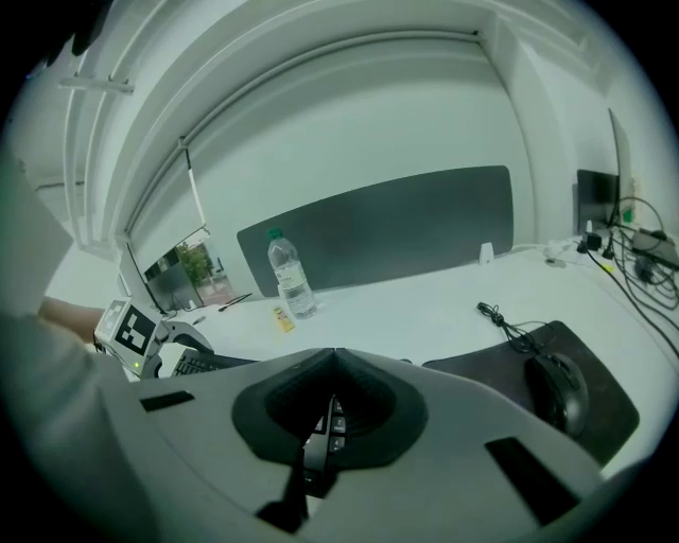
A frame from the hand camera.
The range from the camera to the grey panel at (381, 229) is 37.3 centimeters.
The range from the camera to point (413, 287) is 36.4 centimeters.
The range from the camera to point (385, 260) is 40.2 centimeters.
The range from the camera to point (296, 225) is 40.0 centimeters.
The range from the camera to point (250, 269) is 48.3 centimeters.
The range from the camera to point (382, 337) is 25.7 centimeters.
